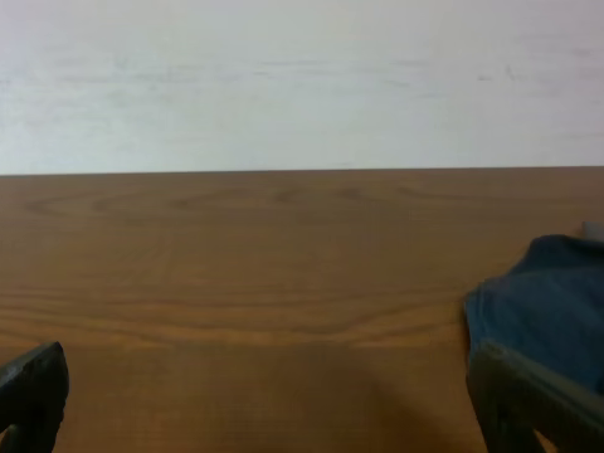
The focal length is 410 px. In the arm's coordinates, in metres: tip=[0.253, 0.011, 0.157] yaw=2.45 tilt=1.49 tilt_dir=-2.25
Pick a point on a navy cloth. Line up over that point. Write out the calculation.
Navy cloth: pixel (576, 307)
Where the gripper would land: below the image
Gap right in the image ≈ 0.225 m
Gap up in the image ≈ 0.171 m
Image right, in the arm's axes = (cos(yaw), sin(yaw)) = (cos(2.45), sin(2.45)) = (-0.770, 0.638)
Image up, in the arm's axes = (-sin(yaw), cos(yaw)) = (-0.638, -0.770)
Move = gap right * image right + gap up * image up = 0.225 * (-0.770, 0.638) + 0.171 * (-0.638, -0.770) = (-0.282, 0.012) m
Goal = tip + move = (0.253, 0.011) + (-0.282, 0.012) = (-0.029, 0.023) m
Distance to move = sqrt((-0.282)^2 + 0.012^2) = 0.282 m
Lined up before moving (within 0.02 m)? 0.282 >= 0.02, so no
